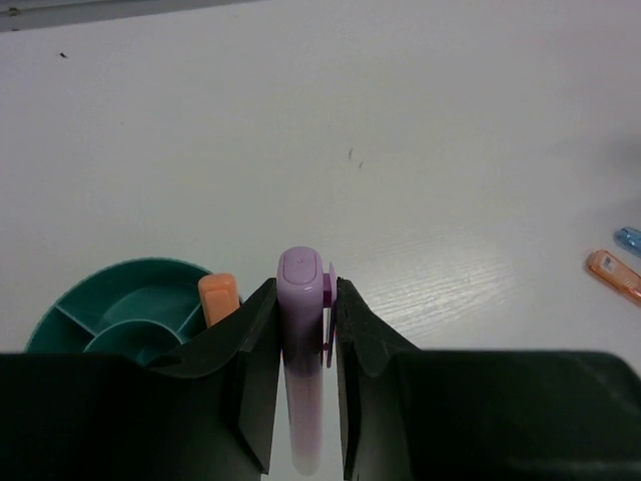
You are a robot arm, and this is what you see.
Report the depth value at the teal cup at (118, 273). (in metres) 0.269 meters.
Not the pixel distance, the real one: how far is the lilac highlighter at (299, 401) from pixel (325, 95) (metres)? 0.356 meters.
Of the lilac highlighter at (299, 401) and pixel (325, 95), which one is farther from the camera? Pixel (325, 95).
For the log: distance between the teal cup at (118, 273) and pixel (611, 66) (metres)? 0.612 meters.
